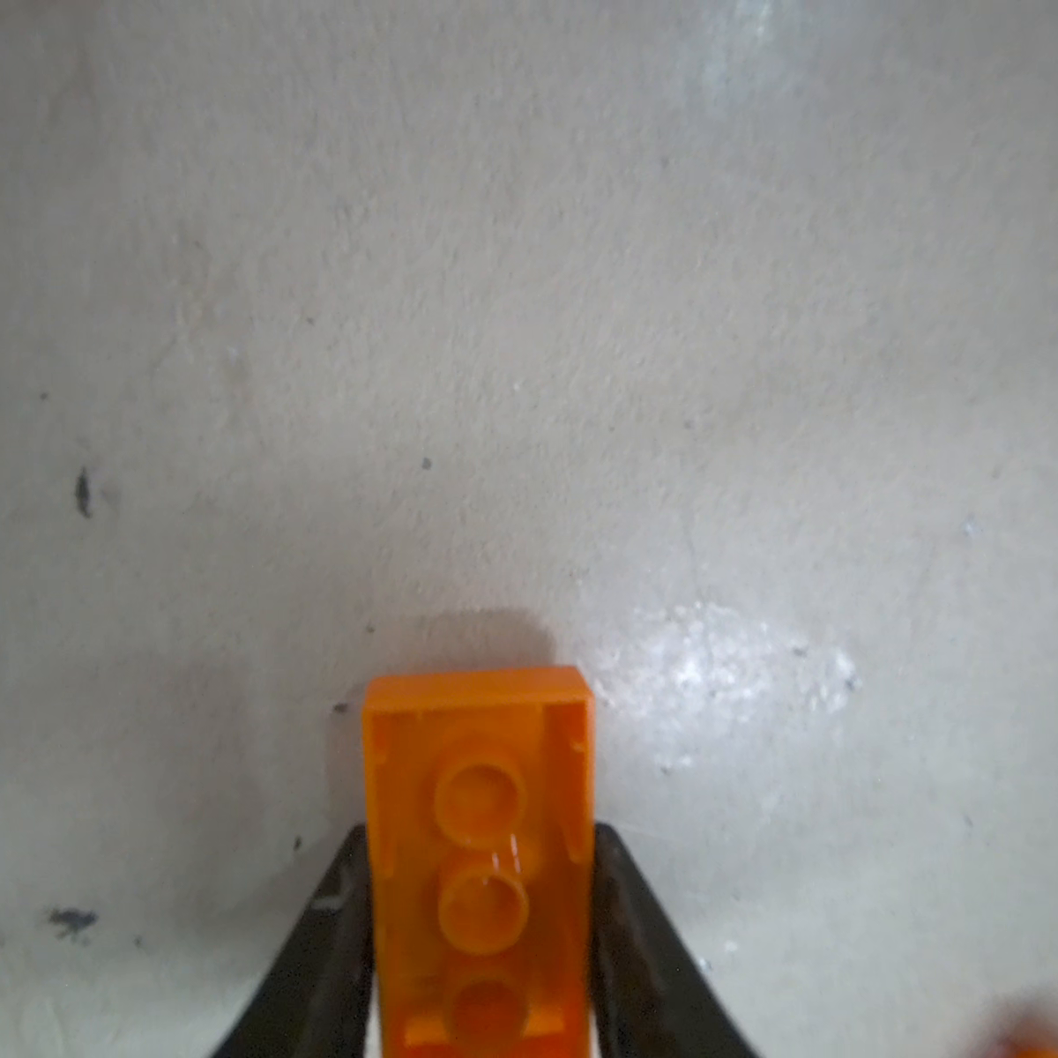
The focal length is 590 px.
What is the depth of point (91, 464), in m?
0.086
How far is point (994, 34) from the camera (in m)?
0.085
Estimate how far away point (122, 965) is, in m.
0.097
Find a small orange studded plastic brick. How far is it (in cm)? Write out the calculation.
Location: (480, 743)
Edges: (370, 862), (592, 862)
Apparent size = 592 - 370 = 222 px
True size ≈ 3.1 cm
Distance from the camera = focal length × true size / apparent size = 590 × 3.1 / 222 = 8.2 cm
